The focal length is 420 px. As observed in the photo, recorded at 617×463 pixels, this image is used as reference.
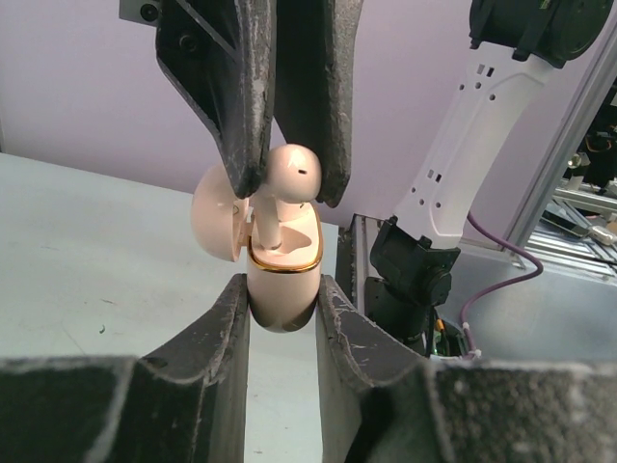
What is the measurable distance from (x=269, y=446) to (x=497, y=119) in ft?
1.184

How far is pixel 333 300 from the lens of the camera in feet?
0.384

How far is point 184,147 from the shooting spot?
2.525ft

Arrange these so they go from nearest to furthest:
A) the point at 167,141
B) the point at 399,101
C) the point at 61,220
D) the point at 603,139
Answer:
1. the point at 61,220
2. the point at 399,101
3. the point at 167,141
4. the point at 603,139

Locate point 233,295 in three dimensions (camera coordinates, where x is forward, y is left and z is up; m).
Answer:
(0.120, 0.022, -0.019)

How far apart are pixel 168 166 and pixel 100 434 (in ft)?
2.666

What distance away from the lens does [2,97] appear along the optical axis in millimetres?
754

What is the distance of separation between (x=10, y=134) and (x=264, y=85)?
0.912m

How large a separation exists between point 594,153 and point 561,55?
1.052 m

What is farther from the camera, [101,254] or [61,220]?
[61,220]

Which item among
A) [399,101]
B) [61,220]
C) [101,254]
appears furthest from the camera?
[399,101]

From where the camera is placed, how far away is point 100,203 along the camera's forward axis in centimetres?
67.3

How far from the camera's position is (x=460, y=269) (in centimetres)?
70.8

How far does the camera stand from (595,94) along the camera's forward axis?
65.8 centimetres

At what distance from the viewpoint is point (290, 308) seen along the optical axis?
119 millimetres

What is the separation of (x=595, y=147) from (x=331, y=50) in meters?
1.364

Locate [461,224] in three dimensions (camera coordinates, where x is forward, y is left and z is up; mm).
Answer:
(431, -157, 7)

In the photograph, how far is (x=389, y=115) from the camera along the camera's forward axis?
71.1 centimetres

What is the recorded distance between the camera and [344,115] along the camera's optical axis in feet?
0.354

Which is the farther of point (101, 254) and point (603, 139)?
point (603, 139)

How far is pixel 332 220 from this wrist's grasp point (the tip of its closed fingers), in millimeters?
673

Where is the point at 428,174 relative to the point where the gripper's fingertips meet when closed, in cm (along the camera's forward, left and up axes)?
(27.9, -13.0, 7.7)

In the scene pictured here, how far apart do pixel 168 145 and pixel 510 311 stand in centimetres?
64.7

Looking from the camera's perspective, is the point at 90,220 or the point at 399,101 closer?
the point at 90,220

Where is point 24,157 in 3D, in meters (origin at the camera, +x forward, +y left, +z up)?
(0.757, 0.536, 0.139)

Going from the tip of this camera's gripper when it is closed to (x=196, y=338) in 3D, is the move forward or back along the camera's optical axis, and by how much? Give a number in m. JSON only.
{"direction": "back", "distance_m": 0.061}

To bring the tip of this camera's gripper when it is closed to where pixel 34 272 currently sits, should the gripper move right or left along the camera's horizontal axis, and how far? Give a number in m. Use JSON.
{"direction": "left", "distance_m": 0.332}
